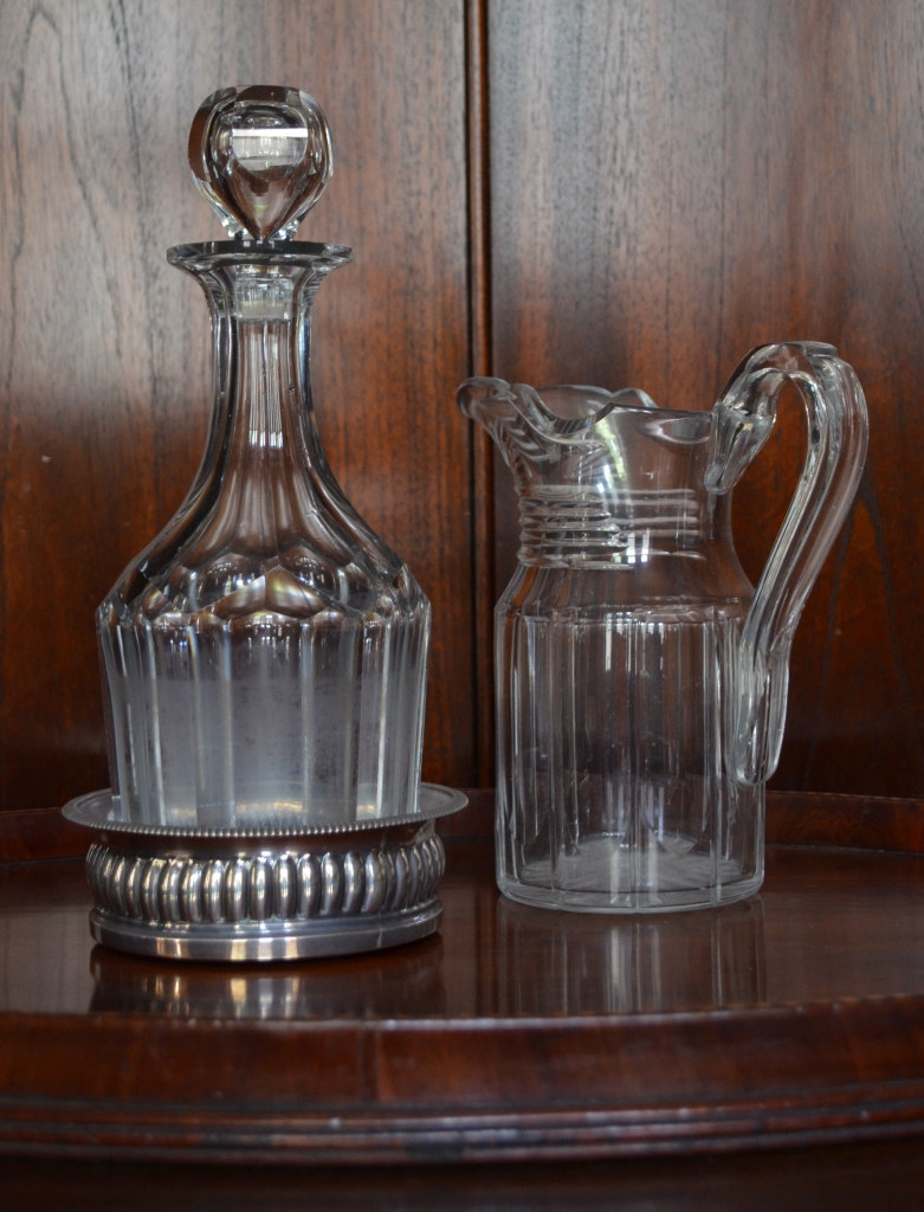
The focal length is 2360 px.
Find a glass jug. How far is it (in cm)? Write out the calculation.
Location: (652, 629)
Opposite edges: (599, 910), (754, 353)
Apparent span = √((754 − 599)² + (910 − 353)²) = 578 px
Physical span ≈ 21.3 cm
Depth = focal length × physical span ÷ apparent span = 2360 × 21.3 ÷ 578 = 87.0 cm
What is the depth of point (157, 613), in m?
0.822
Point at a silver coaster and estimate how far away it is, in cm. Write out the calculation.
Location: (263, 885)
Opposite edges: (92, 889), (441, 874)
Apparent span = √((441 − 92)² + (889 − 874)²) = 349 px
Physical span ≈ 11.7 cm
Depth = focal length × physical span ÷ apparent span = 2360 × 11.7 ÷ 349 = 79.1 cm
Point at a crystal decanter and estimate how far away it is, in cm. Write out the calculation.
Location: (266, 542)
Opposite edges: (260, 88), (266, 820)
Apparent span = √((266 − 260)² + (820 − 88)²) = 732 px
Physical span ≈ 25.9 cm
Depth = focal length × physical span ÷ apparent span = 2360 × 25.9 ÷ 732 = 83.5 cm
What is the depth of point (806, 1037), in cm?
68.8
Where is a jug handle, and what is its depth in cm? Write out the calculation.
Location: (798, 527)
Opposite edges: (754, 781), (808, 342)
Apparent span = √((808 − 754)² + (781 − 342)²) = 442 px
Physical span ≈ 16.1 cm
Depth = focal length × physical span ÷ apparent span = 2360 × 16.1 ÷ 442 = 86.0 cm
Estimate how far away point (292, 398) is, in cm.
85.4
